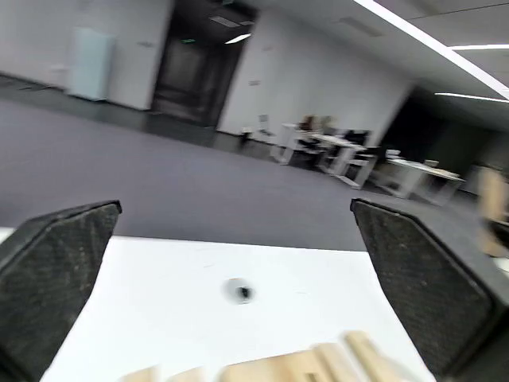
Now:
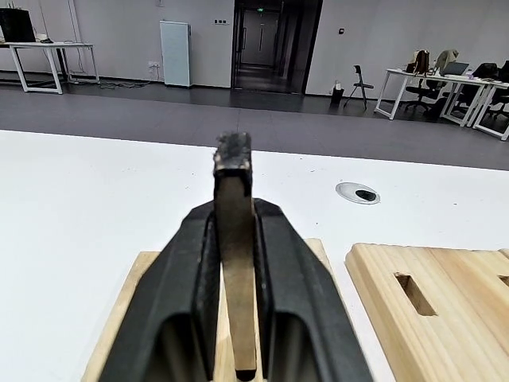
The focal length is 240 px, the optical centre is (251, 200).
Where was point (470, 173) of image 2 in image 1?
[320, 253]
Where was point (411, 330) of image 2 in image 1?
out of view
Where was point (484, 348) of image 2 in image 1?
out of view
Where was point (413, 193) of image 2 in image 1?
[283, 282]
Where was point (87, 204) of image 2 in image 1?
out of view
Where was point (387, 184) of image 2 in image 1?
[266, 273]
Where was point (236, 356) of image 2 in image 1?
out of view
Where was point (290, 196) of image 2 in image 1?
[190, 301]
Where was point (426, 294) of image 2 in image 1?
out of view
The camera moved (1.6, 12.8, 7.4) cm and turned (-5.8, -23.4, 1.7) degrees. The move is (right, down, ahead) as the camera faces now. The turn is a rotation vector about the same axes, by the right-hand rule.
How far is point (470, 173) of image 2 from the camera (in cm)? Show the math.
In image 1: (320, 253)
Lens distortion: small
With the camera's turn undone = (320, 253) rotated by (5.8, 23.4, -1.7) degrees = (447, 233)
Shift in y = 233 - 173 = 60 px
Pixels from centre = 233 - 200 = 33 px
Depth = (focal length * move down - pixels from centre * move ahead) / shift = (240 * 12.8 - 33 * 7.4) / 60 = (3072 - 244.2) / 60 = 2827.8 / 60 = 47.1 cm
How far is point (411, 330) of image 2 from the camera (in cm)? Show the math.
In image 1: out of view, so can't triangulate
Estimated depth ~ 14.9 cm
